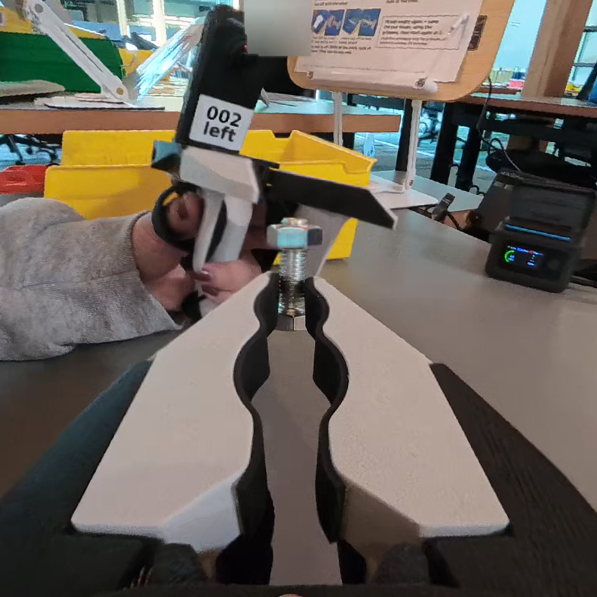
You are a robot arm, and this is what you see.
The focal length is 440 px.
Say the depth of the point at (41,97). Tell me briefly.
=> Looking through the camera, the point at (41,97) is about 0.729 m away.
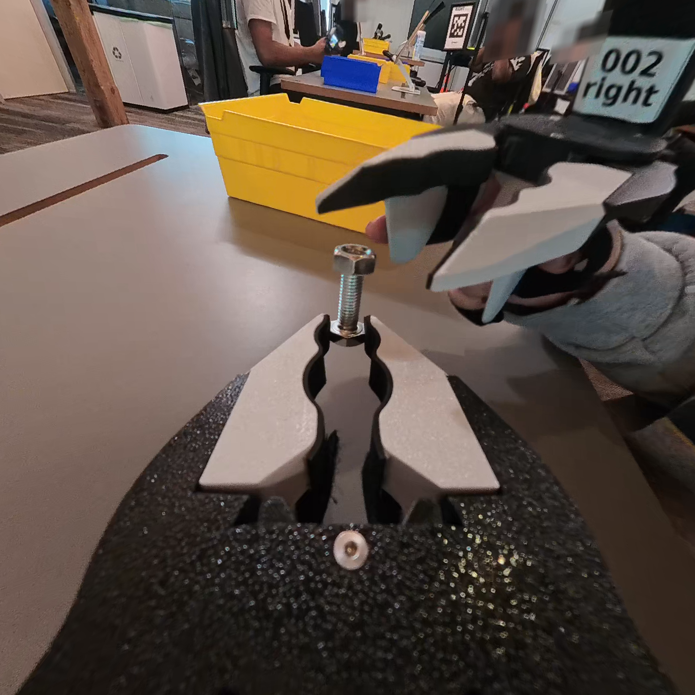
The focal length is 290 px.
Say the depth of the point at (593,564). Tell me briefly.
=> Looking through the camera, the point at (593,564) is about 0.052 m away.
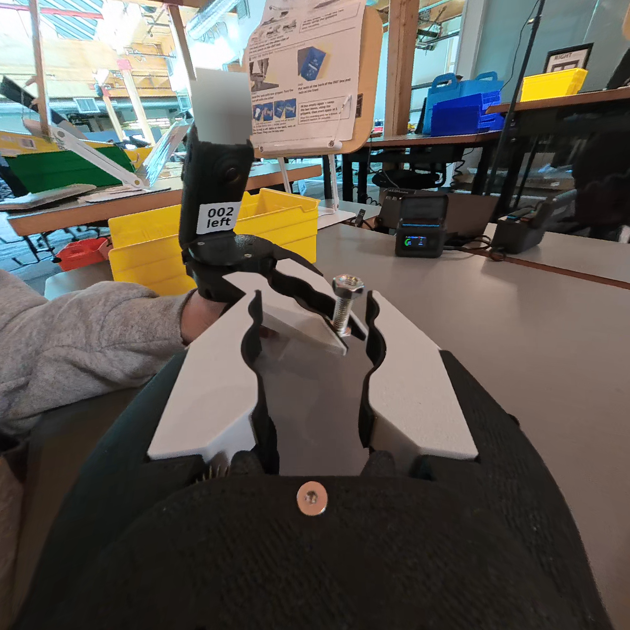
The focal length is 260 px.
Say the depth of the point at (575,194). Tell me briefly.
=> Looking through the camera, the point at (575,194) is about 0.391 m away.
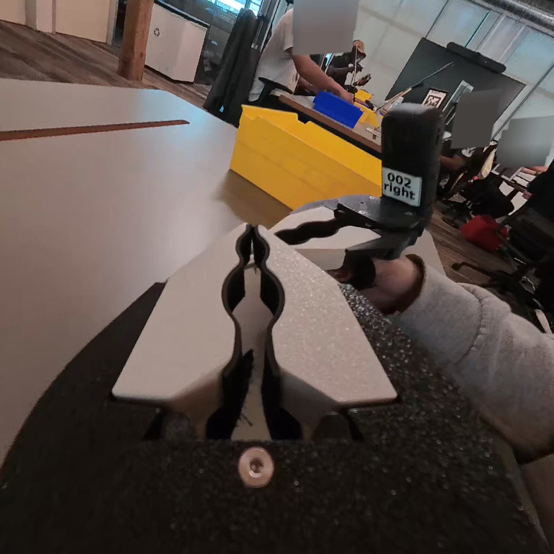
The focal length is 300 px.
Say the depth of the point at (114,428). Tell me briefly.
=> Looking through the camera, the point at (114,428) is about 0.058 m away.
